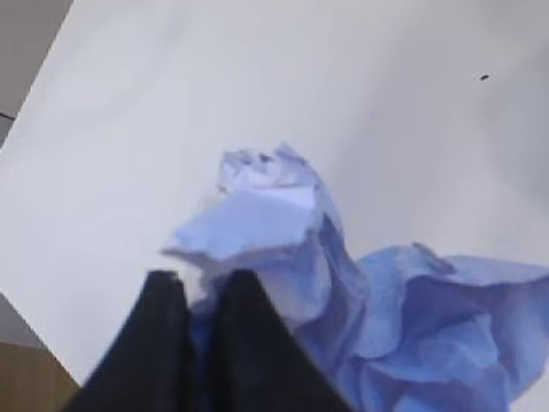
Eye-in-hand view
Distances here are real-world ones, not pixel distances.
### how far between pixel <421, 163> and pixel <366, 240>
approx. 5.2 cm

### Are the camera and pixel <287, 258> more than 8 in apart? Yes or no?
no

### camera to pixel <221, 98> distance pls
approx. 56.1 cm

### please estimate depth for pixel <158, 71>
approx. 62.3 cm

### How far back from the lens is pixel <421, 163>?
approx. 43.7 cm

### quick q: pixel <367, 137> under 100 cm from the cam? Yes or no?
yes

